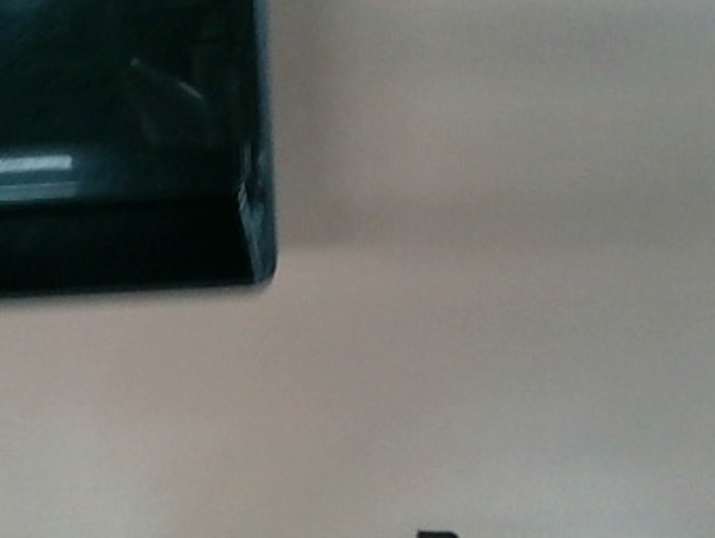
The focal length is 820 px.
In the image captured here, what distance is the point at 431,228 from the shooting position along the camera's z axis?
0.487 metres

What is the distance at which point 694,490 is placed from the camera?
614mm

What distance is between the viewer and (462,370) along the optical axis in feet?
1.764

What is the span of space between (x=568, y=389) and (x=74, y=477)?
0.333m

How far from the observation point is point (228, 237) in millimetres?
420

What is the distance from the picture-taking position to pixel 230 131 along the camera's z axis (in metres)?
0.441

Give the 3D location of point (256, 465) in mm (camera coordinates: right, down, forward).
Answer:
(-69, 133, 552)

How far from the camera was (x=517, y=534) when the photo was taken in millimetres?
613

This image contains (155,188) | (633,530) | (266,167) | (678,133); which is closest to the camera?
(266,167)

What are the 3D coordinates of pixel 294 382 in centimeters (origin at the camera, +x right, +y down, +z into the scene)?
(-4.2, 7.3, 52.4)

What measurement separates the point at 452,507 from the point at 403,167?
260mm

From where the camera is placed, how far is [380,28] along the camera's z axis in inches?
16.85

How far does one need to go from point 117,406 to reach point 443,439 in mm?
218

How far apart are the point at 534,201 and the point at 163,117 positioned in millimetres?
217

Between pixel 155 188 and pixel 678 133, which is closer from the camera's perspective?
pixel 155 188

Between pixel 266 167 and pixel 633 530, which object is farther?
pixel 633 530

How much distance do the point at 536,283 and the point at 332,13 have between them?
207mm

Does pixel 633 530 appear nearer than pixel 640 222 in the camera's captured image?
No

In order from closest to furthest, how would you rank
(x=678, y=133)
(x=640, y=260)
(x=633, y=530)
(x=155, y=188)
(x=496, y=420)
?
1. (x=155, y=188)
2. (x=678, y=133)
3. (x=640, y=260)
4. (x=496, y=420)
5. (x=633, y=530)

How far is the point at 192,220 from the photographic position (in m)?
0.435

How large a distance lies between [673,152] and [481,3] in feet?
0.476

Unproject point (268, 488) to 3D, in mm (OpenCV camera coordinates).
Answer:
(-62, 151, 562)

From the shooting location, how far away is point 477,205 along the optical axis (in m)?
0.485
